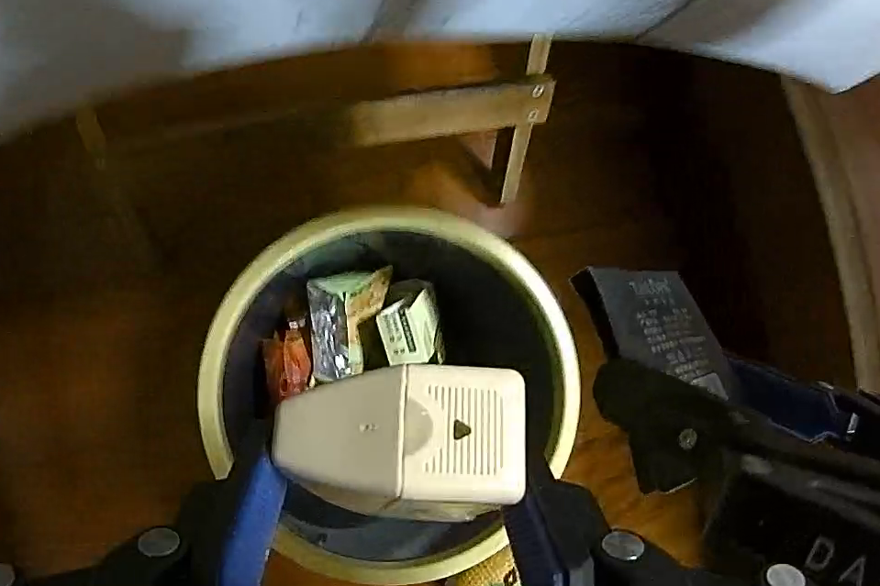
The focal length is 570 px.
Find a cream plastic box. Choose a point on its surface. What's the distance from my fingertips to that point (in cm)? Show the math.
Where the fingertips would meet: pixel (382, 440), depth: about 13.1 cm
Cream plastic box: pixel (413, 436), depth: about 9.0 cm
Ahead = object depth - fingertip depth = 9.0 - 13.1 = -4.1 cm
Right of the fingertips: about 0.5 cm
Down from the fingertips: about -1.1 cm
Distance = sqrt(ahead^2 + right^2 + down^2) = sqrt((-4.1)^2 + 0.5^2 + (-1.1)^2) = 4.3 cm
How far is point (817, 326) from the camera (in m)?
0.404
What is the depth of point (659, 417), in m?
0.106
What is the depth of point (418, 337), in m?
0.392
